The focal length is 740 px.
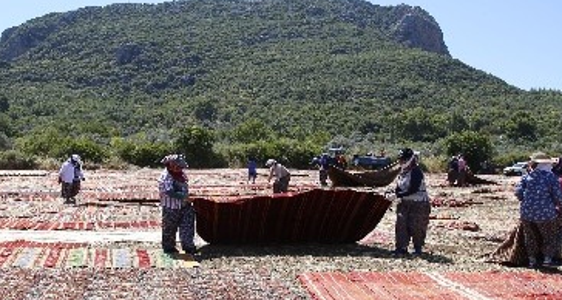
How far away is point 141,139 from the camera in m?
45.4

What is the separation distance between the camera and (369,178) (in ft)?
72.1

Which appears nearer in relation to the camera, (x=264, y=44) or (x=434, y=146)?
(x=434, y=146)

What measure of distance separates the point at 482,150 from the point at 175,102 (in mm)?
31953

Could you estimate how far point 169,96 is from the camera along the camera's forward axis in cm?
6360

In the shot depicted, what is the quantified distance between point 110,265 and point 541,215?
474cm

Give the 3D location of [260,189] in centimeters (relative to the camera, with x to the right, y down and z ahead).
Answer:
(-55, 104, 1935)

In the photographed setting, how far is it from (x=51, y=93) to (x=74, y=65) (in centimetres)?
752

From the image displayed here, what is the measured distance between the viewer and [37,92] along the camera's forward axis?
6605 cm

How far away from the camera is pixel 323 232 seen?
9.68 metres

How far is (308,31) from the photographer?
78404mm

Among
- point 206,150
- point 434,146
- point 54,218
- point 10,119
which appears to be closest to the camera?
point 54,218

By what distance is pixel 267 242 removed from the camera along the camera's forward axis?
954 centimetres

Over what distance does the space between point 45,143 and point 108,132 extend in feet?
36.3

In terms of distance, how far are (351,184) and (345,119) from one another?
31.9 metres

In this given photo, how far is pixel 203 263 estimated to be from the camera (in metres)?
8.05

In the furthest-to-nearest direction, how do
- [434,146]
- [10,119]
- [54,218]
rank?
1. [10,119]
2. [434,146]
3. [54,218]

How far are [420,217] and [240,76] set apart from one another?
57593 mm

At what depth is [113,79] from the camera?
6787 centimetres

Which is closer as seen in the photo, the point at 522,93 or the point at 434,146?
the point at 434,146

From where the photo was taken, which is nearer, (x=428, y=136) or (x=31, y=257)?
(x=31, y=257)

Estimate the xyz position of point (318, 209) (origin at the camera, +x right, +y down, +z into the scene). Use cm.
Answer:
(48, 76, 946)

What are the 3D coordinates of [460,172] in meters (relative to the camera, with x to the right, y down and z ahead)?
(5.79, 0.74, 24.31)
